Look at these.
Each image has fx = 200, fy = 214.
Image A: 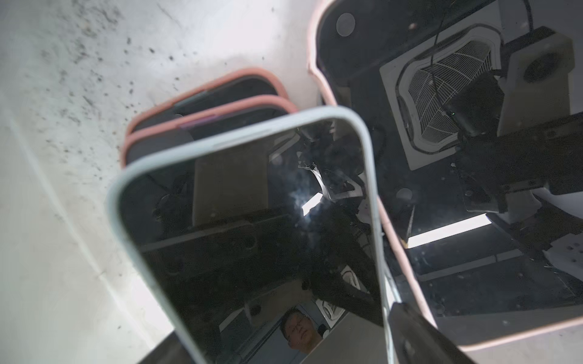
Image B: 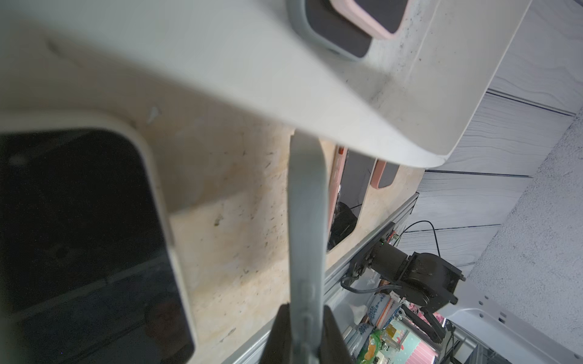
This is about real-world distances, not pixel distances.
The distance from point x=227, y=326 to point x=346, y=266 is 8.8 in.
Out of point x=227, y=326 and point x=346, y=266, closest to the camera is point x=227, y=326.
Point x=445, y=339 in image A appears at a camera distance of 2.7 in.
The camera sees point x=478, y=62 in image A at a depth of 2.9 in.
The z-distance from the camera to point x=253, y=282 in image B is 7.1 in.
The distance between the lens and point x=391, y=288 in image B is 15.9 in.
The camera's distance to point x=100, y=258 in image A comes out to 4.4 in.
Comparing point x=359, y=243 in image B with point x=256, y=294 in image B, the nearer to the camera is point x=256, y=294 in image B.
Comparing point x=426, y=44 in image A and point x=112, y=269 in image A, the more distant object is point x=112, y=269 in image A.
